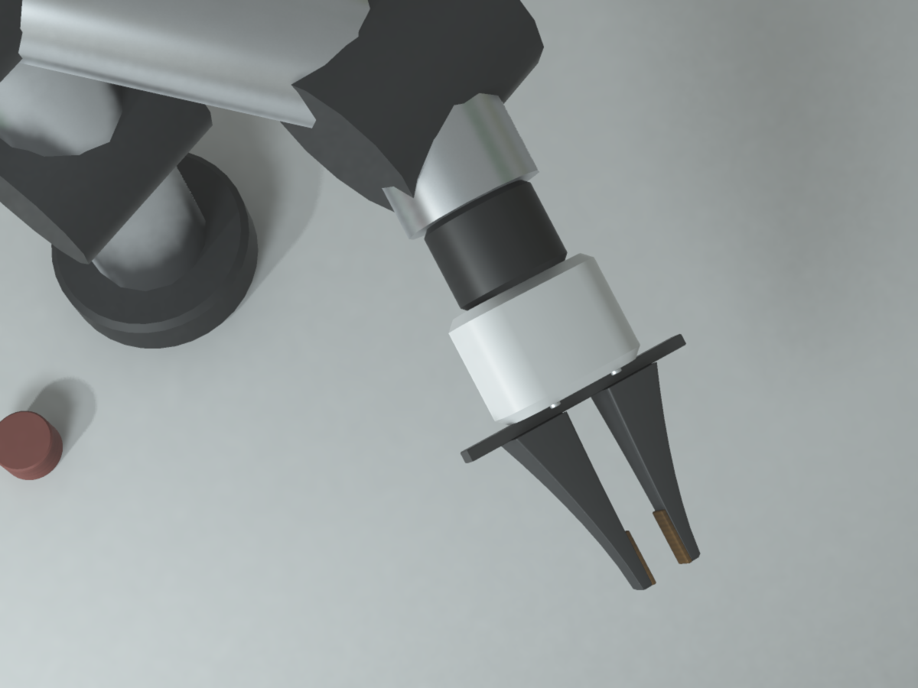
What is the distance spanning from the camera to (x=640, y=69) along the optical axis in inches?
39.66

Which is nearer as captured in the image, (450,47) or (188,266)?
(450,47)

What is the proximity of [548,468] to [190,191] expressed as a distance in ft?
1.084

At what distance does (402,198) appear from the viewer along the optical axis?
746mm

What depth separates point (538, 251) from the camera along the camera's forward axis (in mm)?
741

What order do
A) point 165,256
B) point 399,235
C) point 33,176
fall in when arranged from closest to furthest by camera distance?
point 33,176 < point 165,256 < point 399,235

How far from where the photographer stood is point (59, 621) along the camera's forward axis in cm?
92.0

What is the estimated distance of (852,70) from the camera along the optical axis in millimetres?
996

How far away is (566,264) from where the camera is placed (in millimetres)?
752

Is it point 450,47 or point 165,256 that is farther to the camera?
point 165,256

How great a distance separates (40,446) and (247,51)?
32.2cm

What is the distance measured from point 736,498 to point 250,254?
0.312 m

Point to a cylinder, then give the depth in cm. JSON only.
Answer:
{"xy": [29, 445], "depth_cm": 93.4}

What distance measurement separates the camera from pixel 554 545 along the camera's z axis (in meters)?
0.912

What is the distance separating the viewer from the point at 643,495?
3.011 feet

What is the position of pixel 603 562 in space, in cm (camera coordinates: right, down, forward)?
(7.9, 12.0, 90.7)

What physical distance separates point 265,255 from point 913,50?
411 millimetres

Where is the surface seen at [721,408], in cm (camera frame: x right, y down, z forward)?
(14.9, 3.7, 93.1)
